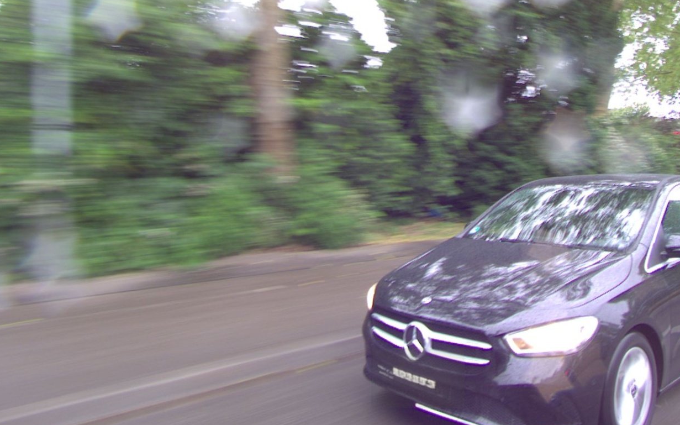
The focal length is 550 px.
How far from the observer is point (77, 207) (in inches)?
294

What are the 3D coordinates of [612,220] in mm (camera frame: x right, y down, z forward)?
(2600, 79, 5062)

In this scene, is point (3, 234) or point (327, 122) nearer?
point (3, 234)

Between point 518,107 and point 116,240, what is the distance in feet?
30.5

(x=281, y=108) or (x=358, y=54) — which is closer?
(x=281, y=108)

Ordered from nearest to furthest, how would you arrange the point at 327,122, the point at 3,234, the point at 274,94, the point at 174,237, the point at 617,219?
the point at 617,219, the point at 3,234, the point at 174,237, the point at 274,94, the point at 327,122

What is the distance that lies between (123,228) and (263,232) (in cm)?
220

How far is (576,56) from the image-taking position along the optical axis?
42.6 feet

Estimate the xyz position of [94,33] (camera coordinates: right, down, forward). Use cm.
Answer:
(-312, -221, 714)

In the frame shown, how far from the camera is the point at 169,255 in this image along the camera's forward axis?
8.15m

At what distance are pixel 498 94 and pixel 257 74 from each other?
728cm

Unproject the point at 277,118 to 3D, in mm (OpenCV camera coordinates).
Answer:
(-1120, -1655, 10043)

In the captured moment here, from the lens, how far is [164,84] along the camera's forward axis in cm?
877

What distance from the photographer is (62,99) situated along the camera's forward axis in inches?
280

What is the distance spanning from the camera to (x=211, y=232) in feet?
26.9

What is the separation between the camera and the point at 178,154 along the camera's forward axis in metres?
8.89

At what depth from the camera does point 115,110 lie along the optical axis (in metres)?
7.63

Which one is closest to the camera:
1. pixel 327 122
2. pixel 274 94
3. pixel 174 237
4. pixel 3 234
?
pixel 3 234

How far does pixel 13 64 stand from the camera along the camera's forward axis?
7.05 meters

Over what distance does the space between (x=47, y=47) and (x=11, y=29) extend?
2.24 feet

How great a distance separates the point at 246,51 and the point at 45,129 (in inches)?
162

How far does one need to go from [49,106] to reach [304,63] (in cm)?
506
